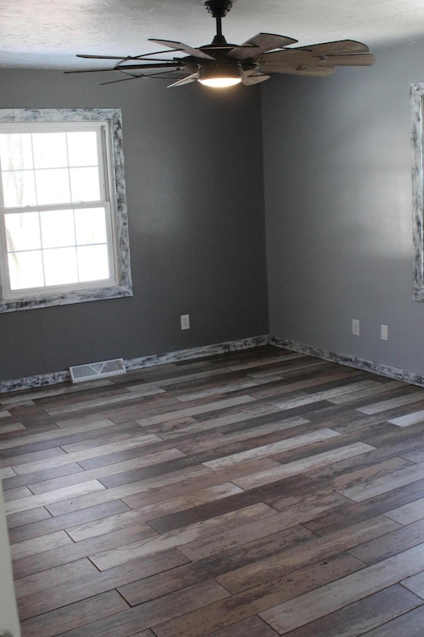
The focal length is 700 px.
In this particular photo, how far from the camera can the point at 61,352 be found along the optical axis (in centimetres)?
588

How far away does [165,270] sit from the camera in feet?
20.4

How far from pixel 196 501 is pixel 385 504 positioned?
943 mm

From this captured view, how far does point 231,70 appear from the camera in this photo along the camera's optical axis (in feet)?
10.7

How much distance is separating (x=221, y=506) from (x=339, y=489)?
62 cm

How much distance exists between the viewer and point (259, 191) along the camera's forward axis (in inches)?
260

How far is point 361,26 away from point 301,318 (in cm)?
278

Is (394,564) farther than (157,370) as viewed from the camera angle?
No

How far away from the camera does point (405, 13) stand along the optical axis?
3998 mm

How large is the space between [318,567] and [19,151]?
4033mm

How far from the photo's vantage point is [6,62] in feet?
16.6

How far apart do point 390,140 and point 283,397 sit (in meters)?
2.09

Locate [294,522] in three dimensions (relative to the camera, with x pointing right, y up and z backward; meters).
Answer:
(0.39, -0.96, -3.34)

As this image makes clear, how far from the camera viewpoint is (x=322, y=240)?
607 centimetres

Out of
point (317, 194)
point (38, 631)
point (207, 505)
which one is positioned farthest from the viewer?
point (317, 194)

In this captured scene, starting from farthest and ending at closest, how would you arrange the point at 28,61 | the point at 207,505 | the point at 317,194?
the point at 317,194
the point at 28,61
the point at 207,505

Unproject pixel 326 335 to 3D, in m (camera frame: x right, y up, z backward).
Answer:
(1.01, -0.15, -6.16)

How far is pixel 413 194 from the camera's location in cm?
514

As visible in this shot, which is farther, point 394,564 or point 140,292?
point 140,292

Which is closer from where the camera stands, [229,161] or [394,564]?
[394,564]

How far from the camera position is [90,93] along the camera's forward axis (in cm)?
571

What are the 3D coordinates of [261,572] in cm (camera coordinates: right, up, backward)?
(20, -105, -293)

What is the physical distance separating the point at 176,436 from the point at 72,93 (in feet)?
9.62
